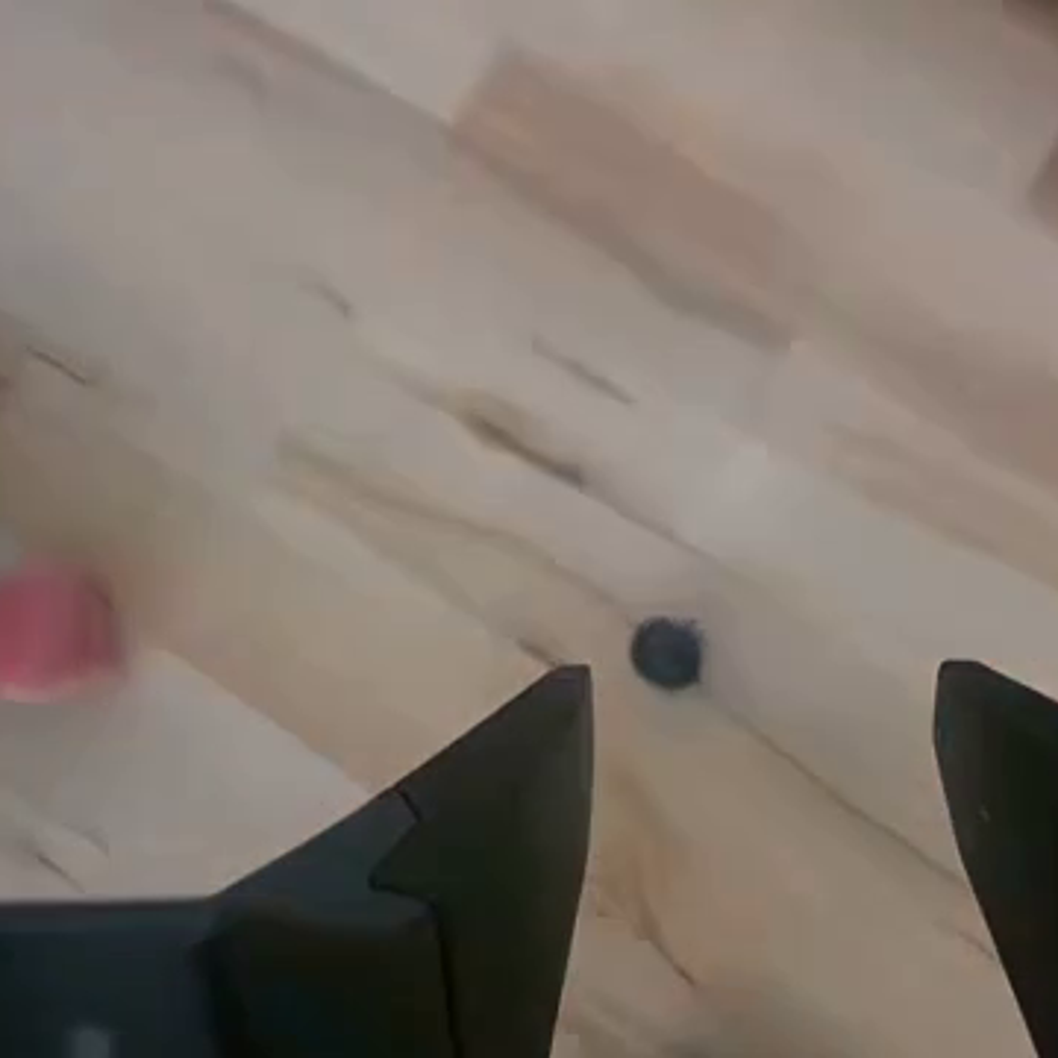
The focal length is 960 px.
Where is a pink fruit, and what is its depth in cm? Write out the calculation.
Pixel: (30, 630)
Opposite edges: (9, 573), (55, 697)
Size in pixels = √((55 − 9)² + (697 − 573)²) = 132 px
Real size ≈ 2.8 cm
Depth = focal length × real size / size in pixels = 960 × 2.8 / 132 = 20.4 cm
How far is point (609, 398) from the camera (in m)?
0.207
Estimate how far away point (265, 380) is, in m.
0.215
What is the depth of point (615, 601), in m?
0.204
